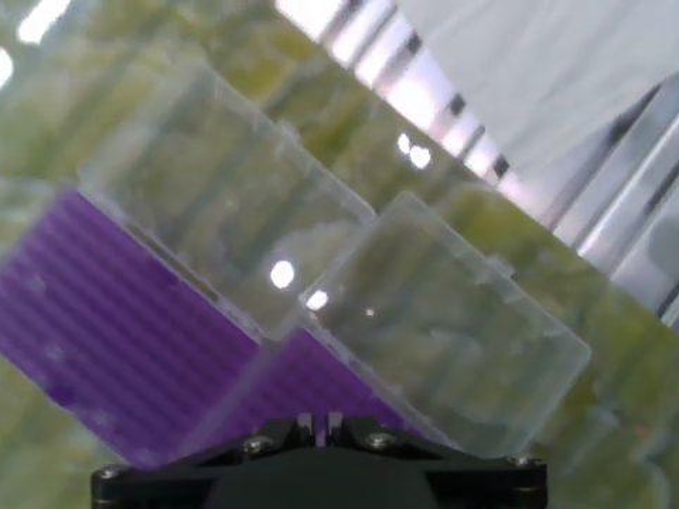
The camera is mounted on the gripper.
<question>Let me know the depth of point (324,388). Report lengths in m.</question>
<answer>I'd say 0.295 meters.</answer>
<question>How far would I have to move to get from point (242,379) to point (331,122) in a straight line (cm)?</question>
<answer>About 14.4 centimeters apart.</answer>
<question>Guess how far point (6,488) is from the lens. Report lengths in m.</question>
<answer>About 0.331 meters.</answer>
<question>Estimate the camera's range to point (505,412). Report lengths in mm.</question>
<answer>Looks like 342 millimeters.</answer>
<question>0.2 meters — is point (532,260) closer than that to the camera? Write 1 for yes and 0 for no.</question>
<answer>0</answer>
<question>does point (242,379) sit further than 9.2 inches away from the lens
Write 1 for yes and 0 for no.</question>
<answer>1</answer>
